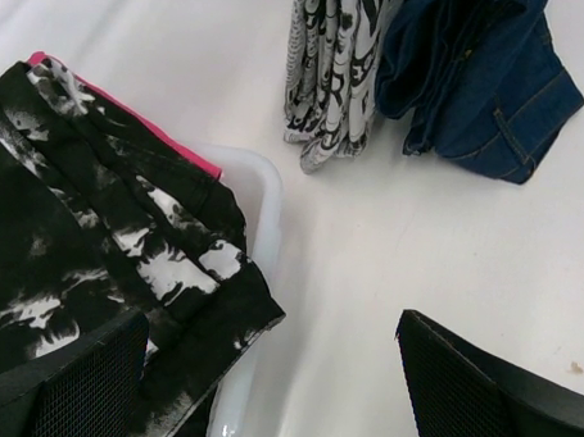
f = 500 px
Q: Along the direction of approach, how far does the denim at 470,60 lie ahead of the tips?
A: 21.0 cm ahead.
Q: Lateral offset, tool tip to the denim at 470,60?
A: Maybe 12.0 cm to the right.
